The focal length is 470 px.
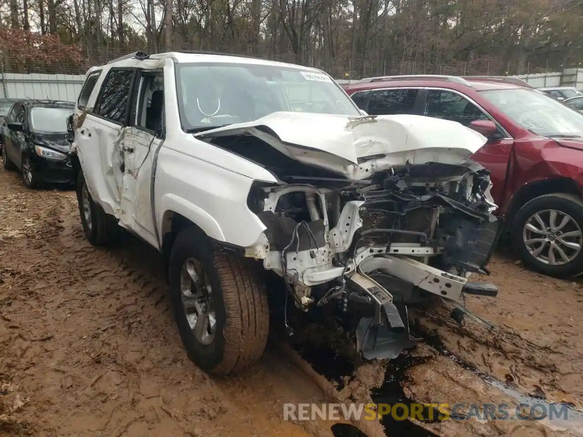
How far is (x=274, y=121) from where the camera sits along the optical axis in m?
2.77

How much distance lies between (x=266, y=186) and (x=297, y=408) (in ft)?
4.46

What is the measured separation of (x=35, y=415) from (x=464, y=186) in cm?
312

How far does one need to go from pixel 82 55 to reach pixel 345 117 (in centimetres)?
2119

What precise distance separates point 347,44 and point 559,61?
1938 centimetres

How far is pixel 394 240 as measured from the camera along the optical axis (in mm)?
3256

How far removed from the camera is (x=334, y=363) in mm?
3219

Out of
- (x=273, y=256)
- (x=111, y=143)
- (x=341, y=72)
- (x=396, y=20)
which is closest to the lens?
(x=273, y=256)

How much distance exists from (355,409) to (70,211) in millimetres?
5893

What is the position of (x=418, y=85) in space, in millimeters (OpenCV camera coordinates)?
(1614, -1690, 5926)

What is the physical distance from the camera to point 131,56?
14.7 feet

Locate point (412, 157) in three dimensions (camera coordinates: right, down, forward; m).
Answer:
(0.78, -0.39, 3.00)

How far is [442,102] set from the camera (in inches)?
223

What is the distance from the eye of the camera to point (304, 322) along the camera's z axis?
146 inches

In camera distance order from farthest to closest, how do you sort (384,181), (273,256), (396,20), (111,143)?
(396,20), (111,143), (384,181), (273,256)

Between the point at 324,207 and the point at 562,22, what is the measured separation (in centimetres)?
4070

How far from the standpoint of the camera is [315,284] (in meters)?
2.55

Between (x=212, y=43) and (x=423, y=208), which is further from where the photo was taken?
(x=212, y=43)

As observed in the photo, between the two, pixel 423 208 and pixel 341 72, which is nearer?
pixel 423 208

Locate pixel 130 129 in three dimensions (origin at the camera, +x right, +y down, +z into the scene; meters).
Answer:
(-1.35, -0.75, 3.90)

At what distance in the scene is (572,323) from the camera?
381cm

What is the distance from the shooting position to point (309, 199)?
2.70 m

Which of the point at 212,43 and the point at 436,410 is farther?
the point at 212,43
